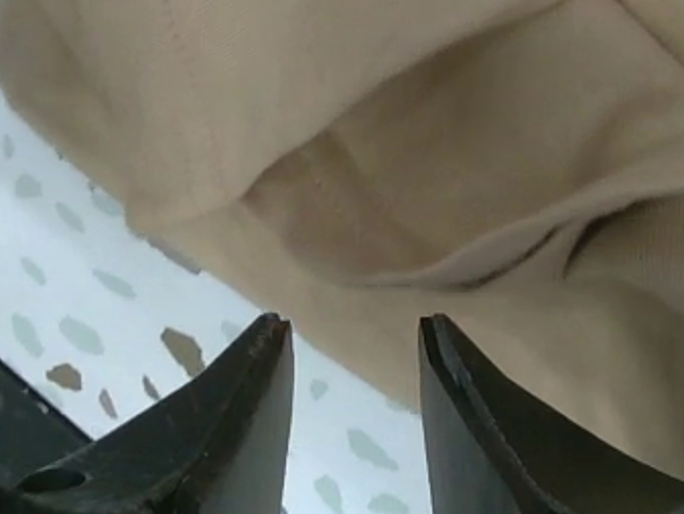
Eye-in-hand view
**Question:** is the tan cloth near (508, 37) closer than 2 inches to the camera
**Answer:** no

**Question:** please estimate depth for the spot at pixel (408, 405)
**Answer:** Depth: 7.4 inches.

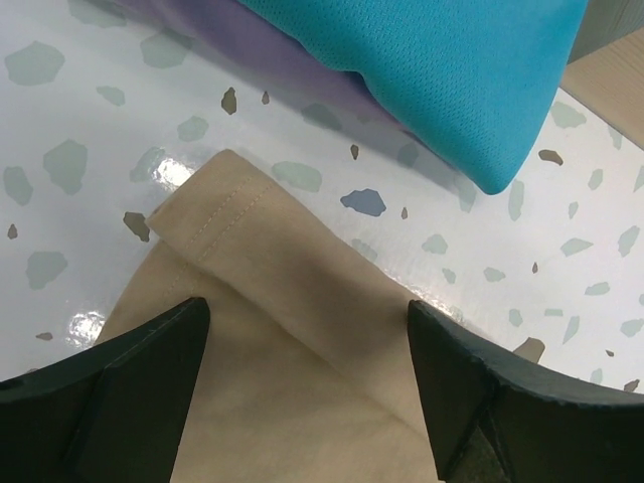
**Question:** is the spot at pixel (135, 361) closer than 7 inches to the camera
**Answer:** yes

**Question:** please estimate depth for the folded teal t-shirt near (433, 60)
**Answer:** Depth: 4.4 inches.

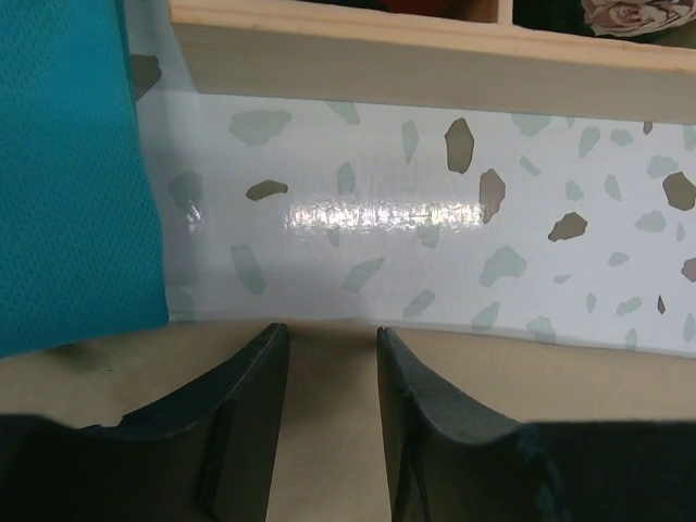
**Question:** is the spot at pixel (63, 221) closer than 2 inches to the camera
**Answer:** no

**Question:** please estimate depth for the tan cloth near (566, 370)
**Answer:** Depth: 7.4 inches.

